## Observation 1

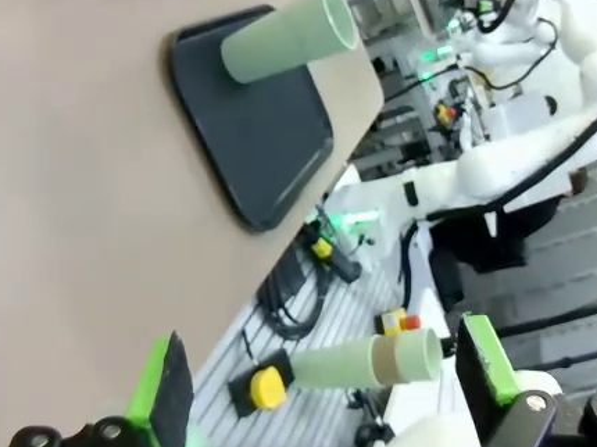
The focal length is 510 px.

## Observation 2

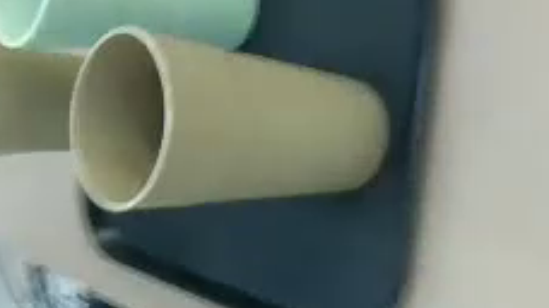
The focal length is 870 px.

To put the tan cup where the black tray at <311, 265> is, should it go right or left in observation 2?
Right.

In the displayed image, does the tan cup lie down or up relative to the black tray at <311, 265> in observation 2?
Up.

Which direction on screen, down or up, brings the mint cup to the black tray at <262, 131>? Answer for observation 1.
Down.

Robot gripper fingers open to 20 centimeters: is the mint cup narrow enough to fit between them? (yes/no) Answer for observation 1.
Yes.

